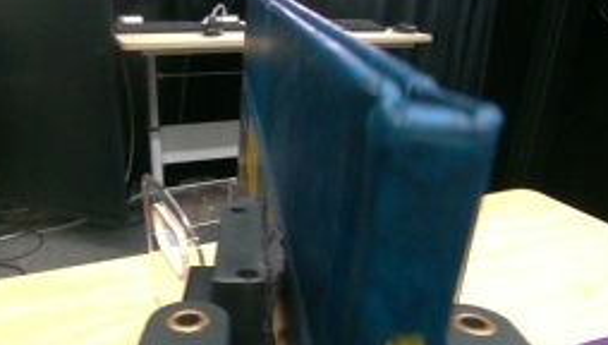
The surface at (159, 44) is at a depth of 1.46 metres.
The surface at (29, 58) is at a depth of 1.63 metres.
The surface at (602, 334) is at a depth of 0.49 metres.
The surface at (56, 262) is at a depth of 1.71 metres.
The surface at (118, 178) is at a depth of 1.70 metres.
